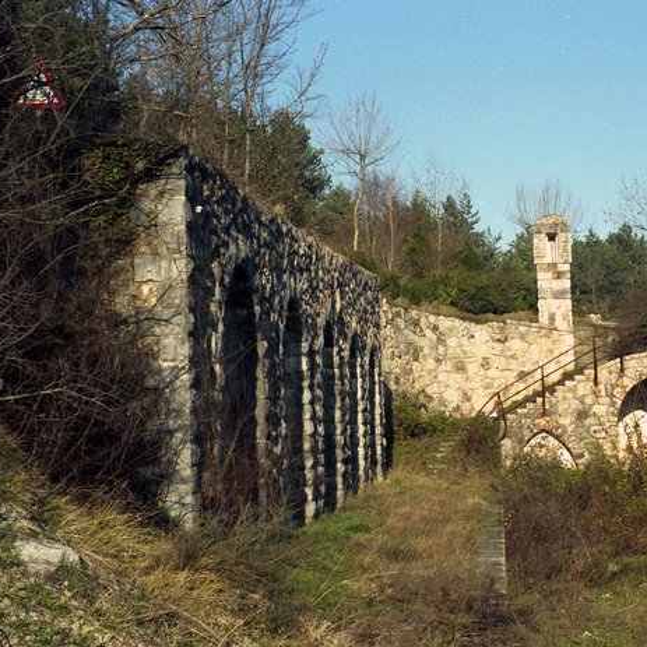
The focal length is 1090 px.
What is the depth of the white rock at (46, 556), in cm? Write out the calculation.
Edges: (14, 552), (80, 562)
Physical size ≈ 33.4 cm
Apparent size = √((80 - 14)² + (562 - 552)²) = 67 px
Distance from the camera = focal length · physical size / apparent size = 1090 · 33.4 / 67 = 543.4 cm
